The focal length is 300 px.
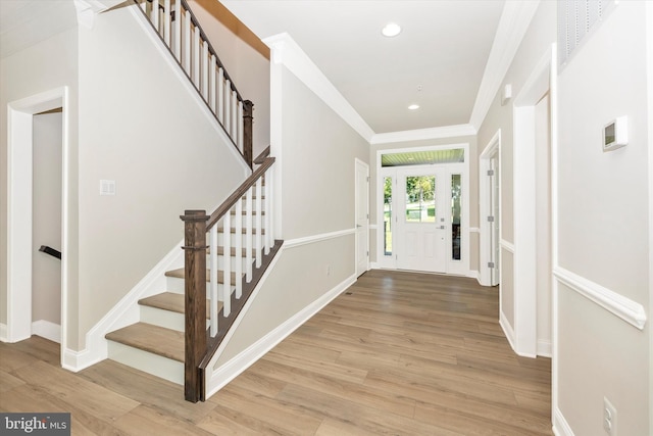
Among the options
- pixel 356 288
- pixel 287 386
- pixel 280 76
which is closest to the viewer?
pixel 287 386

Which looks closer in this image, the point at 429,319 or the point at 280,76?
the point at 280,76

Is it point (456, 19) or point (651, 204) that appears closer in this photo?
point (651, 204)

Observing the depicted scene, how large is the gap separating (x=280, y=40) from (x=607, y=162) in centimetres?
246

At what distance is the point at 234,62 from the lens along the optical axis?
4.82m

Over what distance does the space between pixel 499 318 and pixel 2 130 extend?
16.4 ft

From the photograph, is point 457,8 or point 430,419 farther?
point 457,8

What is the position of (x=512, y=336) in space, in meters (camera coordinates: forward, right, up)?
(2.54, 1.60, -1.02)

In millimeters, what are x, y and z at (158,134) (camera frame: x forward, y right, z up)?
(2646, -1502, 749)

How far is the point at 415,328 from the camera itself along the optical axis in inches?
116

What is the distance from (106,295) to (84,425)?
92cm

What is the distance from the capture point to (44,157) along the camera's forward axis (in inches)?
103

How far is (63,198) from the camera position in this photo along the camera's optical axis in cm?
212

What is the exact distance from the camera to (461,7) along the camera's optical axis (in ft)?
7.02

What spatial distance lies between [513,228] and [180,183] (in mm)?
3050

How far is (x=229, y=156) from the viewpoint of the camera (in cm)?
361

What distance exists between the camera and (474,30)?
2.39 meters

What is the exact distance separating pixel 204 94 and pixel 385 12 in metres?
2.21

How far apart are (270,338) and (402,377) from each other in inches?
43.3

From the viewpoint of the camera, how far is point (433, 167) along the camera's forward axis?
5.45 metres

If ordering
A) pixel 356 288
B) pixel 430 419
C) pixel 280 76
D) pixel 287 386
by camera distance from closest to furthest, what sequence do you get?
pixel 430 419 → pixel 287 386 → pixel 280 76 → pixel 356 288

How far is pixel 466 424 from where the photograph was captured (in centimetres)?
162

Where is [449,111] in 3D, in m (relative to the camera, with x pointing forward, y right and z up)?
(4.35, 1.81, 1.56)
